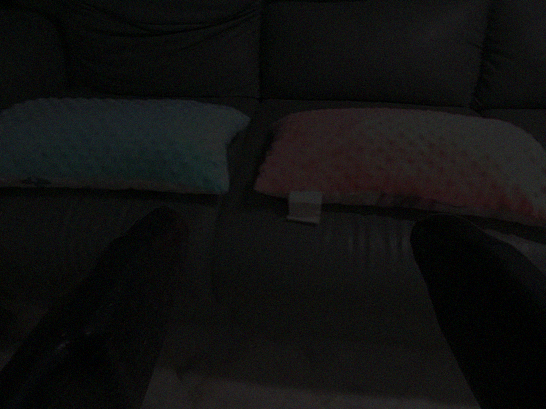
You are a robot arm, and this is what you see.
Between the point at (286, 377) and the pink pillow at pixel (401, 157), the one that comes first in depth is the pink pillow at pixel (401, 157).
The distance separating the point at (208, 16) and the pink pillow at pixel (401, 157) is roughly 0.599 m.
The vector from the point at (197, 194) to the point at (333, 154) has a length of 0.210 m.
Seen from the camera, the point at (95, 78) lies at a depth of 0.848 m.
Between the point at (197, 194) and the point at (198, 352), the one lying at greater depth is the point at (198, 352).
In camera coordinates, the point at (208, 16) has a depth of 0.805 m.
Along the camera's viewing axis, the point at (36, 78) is 0.816 m out.
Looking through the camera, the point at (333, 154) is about 0.496 m away.
